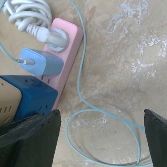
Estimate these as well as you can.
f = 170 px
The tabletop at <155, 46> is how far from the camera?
22.6 cm.
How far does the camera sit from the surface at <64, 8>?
28.5 cm.
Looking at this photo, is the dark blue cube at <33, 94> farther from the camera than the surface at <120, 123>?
No.
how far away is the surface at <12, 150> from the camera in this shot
7.4 cm.
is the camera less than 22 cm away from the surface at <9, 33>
No.
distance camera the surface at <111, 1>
24.9 cm.
